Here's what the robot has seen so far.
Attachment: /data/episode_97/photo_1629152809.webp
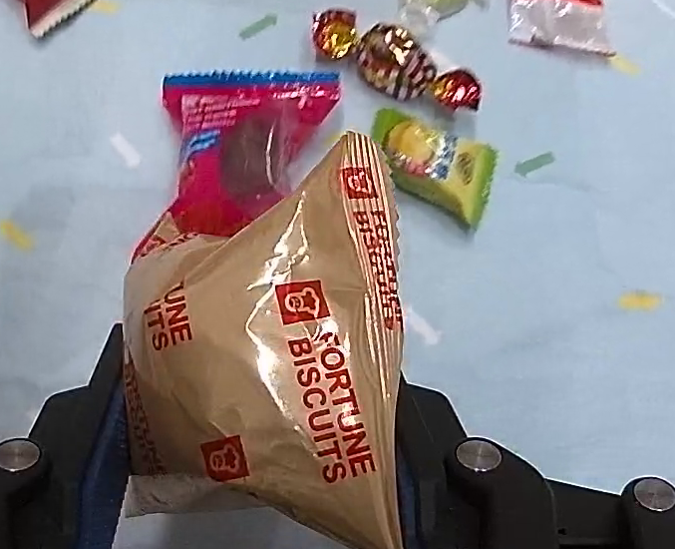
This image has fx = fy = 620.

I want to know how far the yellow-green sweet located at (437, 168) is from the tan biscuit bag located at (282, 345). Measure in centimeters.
11.6
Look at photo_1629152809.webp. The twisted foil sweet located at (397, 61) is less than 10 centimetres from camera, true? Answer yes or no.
No.
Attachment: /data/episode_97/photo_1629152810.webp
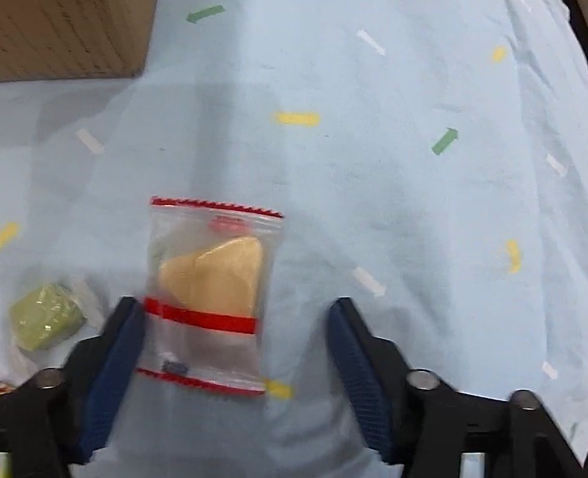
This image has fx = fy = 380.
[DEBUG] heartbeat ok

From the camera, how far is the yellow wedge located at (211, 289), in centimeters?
11.7
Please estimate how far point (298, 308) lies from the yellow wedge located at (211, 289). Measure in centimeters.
3.0
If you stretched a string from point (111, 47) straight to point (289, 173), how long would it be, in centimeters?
7.4
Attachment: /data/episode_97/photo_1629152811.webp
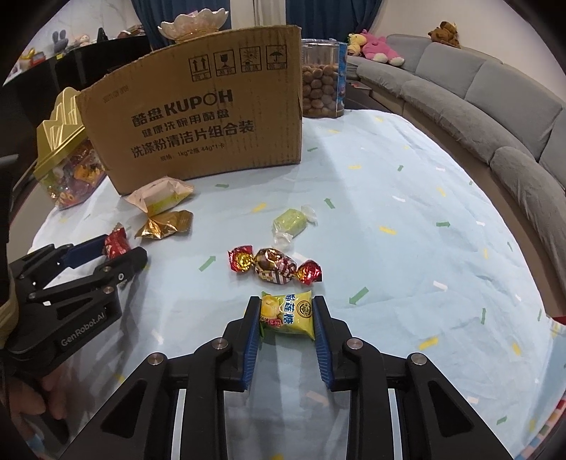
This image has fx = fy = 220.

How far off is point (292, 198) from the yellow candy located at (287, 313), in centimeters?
11.8
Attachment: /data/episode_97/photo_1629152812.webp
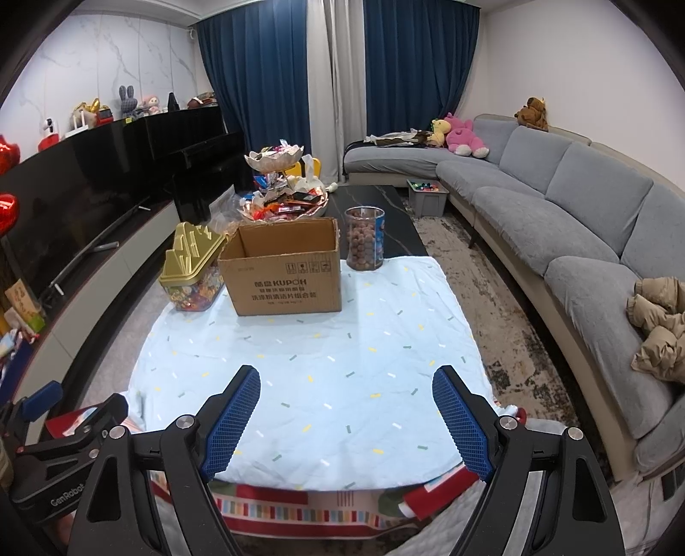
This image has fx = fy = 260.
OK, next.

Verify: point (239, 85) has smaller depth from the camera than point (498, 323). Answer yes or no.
No.
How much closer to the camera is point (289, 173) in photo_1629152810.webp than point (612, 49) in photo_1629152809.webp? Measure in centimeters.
8.6
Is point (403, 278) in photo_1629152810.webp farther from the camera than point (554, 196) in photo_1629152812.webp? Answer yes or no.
No.
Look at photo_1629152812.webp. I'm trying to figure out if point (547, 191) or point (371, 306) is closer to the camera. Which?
point (371, 306)
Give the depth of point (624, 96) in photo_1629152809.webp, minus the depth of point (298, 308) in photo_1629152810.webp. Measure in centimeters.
8.7
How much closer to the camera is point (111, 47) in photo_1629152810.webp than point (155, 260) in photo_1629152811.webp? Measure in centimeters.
5.9
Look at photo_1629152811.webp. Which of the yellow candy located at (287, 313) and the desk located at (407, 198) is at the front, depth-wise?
yellow candy
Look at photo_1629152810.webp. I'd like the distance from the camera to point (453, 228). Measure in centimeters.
14.1
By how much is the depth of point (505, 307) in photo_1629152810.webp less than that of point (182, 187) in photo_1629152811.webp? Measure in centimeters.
4.8
